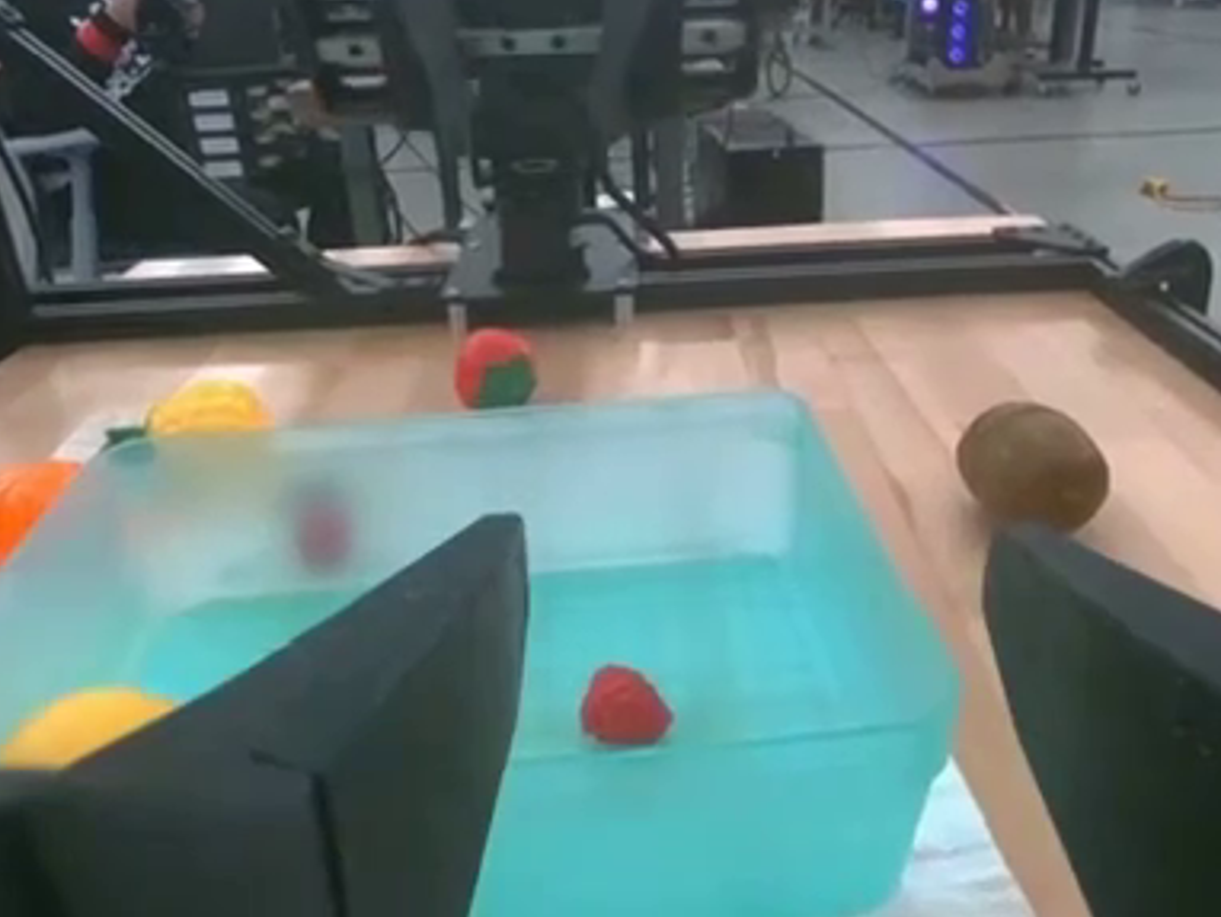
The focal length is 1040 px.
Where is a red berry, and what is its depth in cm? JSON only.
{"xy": [628, 717], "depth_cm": 31.0}
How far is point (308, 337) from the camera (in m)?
0.674
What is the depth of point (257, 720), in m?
0.066
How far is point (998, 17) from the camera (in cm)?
512.6
